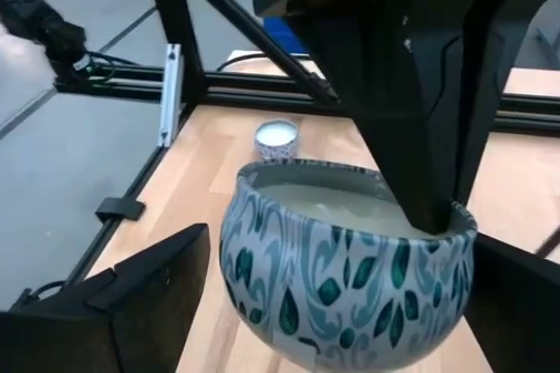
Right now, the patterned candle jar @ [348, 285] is 5 centimetres from the gripper tips.
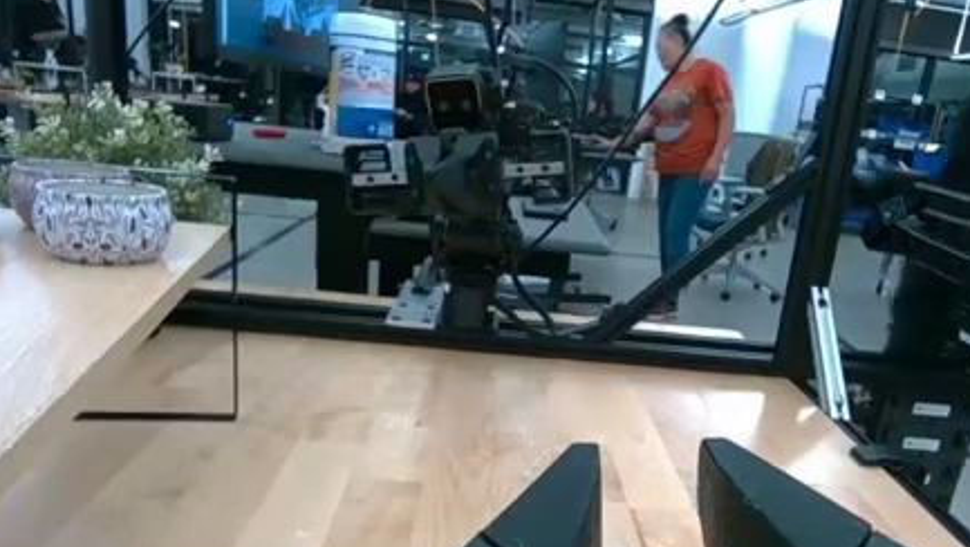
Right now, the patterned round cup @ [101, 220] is 36 centimetres from the gripper tips.
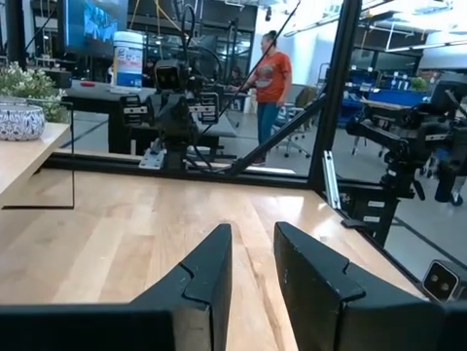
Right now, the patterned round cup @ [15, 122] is 36 centimetres from the gripper tips.
